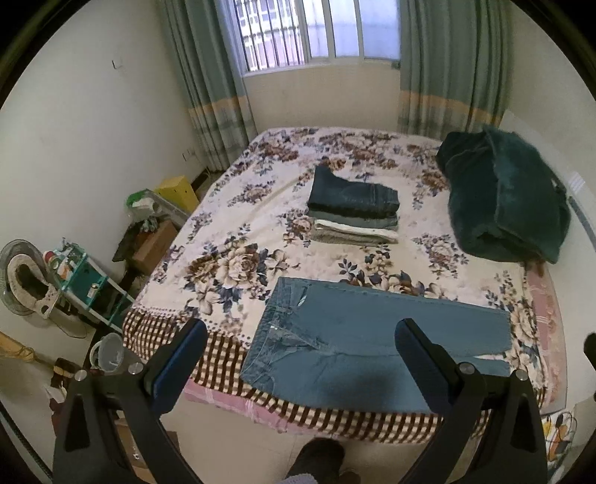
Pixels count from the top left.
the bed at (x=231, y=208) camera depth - 1.06 metres
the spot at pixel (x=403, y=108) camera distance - 1.35 metres
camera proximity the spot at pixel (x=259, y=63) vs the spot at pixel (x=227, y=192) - the spot at pixel (x=227, y=192)
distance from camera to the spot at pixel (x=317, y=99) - 1.58 metres
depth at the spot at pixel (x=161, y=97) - 1.40 metres
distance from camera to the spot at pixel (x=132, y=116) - 1.20 metres
